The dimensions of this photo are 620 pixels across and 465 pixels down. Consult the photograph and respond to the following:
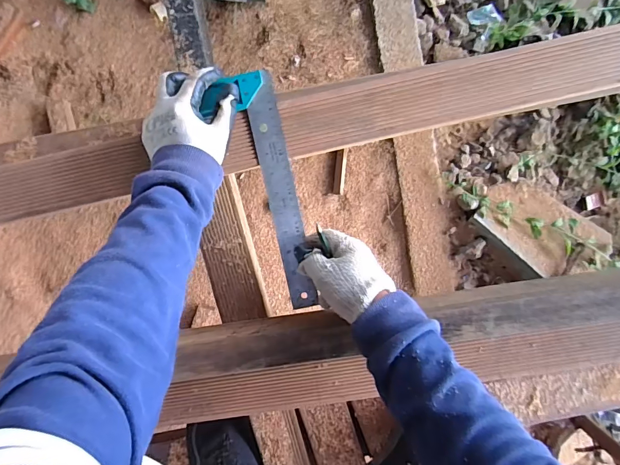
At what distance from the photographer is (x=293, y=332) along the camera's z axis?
48.4 cm

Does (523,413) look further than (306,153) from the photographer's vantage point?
Yes

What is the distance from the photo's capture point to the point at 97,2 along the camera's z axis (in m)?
1.385

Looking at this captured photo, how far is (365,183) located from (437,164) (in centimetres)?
28.8

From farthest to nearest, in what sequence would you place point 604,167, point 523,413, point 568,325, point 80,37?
point 604,167 → point 80,37 → point 523,413 → point 568,325

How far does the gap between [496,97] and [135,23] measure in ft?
4.620

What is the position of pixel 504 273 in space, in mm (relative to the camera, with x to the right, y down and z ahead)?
(735, 156, 1448)

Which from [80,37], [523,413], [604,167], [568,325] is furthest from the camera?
[604,167]

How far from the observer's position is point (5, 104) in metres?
1.437

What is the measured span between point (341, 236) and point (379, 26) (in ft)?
4.127

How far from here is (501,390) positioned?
0.619 metres

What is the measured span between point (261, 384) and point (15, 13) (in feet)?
5.414

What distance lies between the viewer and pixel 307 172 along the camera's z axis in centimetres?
146.4

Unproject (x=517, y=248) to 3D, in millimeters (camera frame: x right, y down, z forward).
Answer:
(771, 58, 1426)

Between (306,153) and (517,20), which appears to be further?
(517,20)

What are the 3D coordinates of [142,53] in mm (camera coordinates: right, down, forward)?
(-608, -647, 1389)

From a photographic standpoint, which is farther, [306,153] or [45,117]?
[45,117]

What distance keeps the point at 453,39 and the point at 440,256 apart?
84.6 cm

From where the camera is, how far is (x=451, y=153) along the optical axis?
4.991 ft

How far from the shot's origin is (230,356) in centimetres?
48.0

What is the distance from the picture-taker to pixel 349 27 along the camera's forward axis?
4.781 ft

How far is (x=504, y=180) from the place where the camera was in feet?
4.907

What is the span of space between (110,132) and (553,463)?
64.7cm
